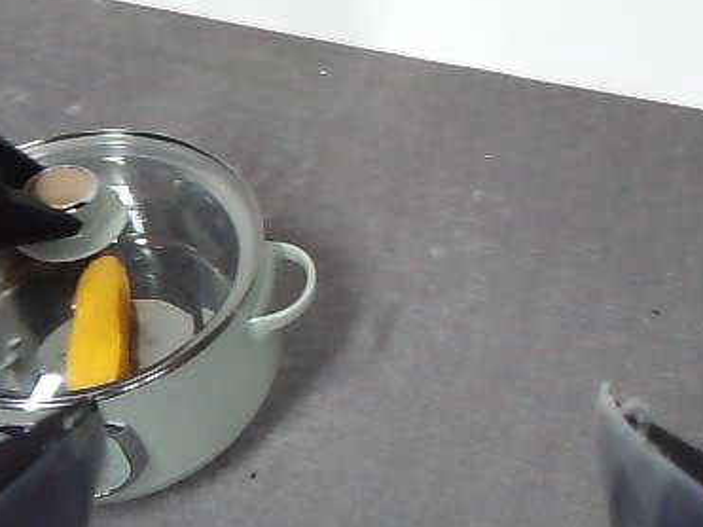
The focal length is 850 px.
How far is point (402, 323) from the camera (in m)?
0.686
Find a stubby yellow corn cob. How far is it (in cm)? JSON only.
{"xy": [97, 353], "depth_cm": 55.3}
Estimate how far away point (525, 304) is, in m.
0.698
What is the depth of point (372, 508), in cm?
57.8
